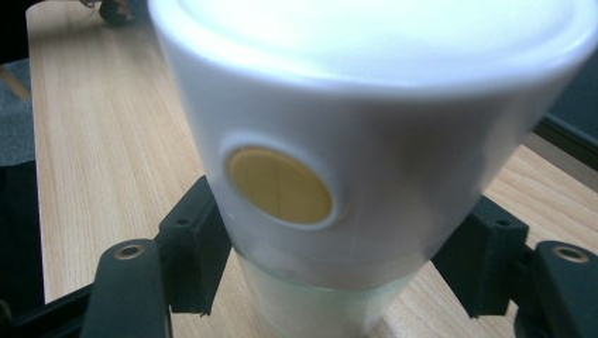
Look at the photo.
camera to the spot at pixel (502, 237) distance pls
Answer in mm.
~66 millimetres

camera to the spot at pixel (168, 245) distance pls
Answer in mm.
~67 millimetres

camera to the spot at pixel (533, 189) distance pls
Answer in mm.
~177 millimetres

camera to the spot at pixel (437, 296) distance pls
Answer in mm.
~135 millimetres

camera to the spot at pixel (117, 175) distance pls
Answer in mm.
~198 millimetres

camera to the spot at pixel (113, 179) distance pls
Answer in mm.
~196 millimetres

